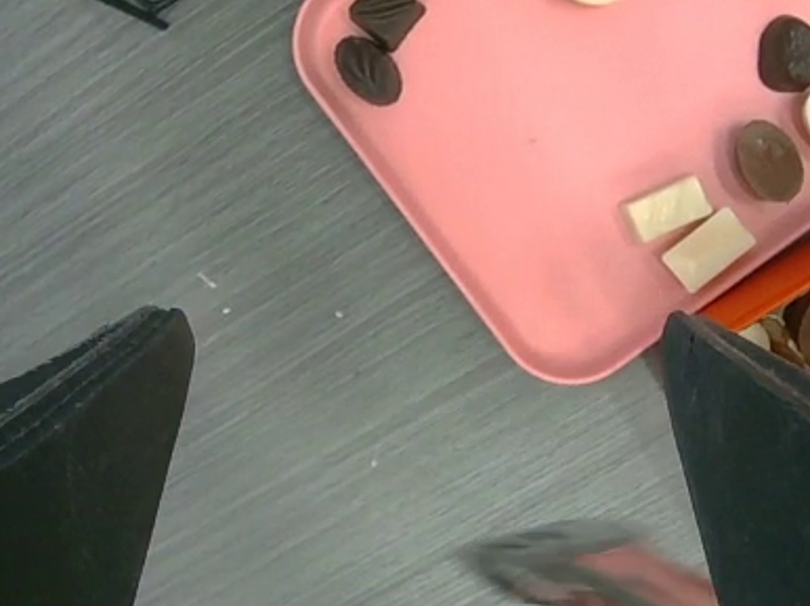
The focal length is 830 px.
Q1. Which half, top or bottom, does the tray at <546, 107> occupy after the frame is given a three-quarter turn anticlockwise?
A1. bottom

Q2. Would the left arm have the shorter reach to the tray at <546, 107>, if arms stood at the photo's left and right edges?
A2. no

